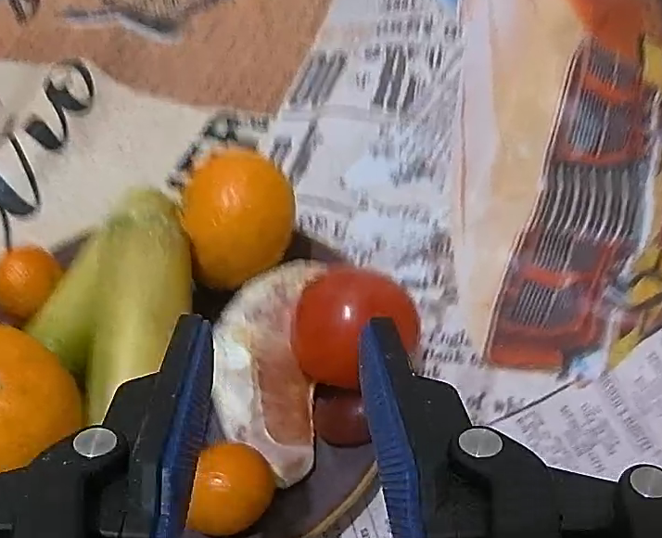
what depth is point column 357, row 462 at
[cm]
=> 19.5
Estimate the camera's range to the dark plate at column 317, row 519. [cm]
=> 17.6
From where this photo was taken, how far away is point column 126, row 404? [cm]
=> 9.0
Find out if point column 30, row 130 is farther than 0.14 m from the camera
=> yes
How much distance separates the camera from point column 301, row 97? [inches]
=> 14.4
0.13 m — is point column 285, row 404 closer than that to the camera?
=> no
